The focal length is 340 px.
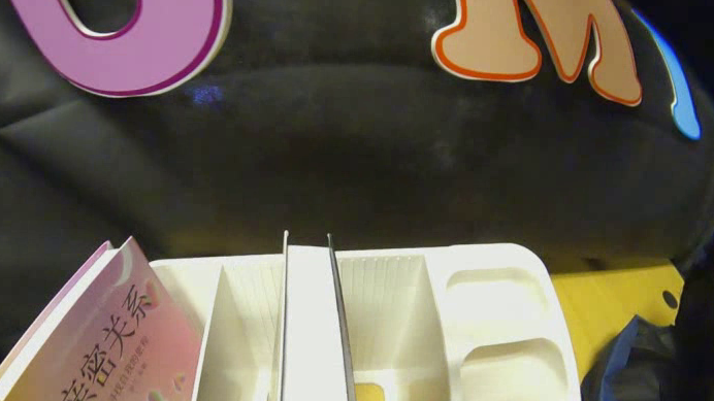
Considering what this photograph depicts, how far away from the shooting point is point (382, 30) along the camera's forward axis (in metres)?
0.24

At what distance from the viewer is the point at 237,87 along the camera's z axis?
0.851 ft

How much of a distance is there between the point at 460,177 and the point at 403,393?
256 mm

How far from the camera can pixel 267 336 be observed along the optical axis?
11.37 inches

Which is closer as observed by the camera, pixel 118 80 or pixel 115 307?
pixel 115 307

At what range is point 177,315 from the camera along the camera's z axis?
8.59 inches

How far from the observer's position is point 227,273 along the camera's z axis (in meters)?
0.25

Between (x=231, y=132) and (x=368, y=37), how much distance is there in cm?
15.9

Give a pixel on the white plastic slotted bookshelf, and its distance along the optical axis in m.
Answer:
(496, 355), 0.197 m

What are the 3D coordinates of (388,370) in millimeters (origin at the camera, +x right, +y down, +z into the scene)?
(47, 210, 326)

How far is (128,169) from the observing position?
0.30 meters

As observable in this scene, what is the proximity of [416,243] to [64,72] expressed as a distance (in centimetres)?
44.9

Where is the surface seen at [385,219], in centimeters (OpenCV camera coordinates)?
(3.2, 2.3, 37.6)

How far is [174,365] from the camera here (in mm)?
194

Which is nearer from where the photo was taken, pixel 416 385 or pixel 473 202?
pixel 416 385

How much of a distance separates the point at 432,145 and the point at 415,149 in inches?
0.72

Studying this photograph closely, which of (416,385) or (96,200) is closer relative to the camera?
(416,385)

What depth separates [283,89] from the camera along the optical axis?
0.27 meters
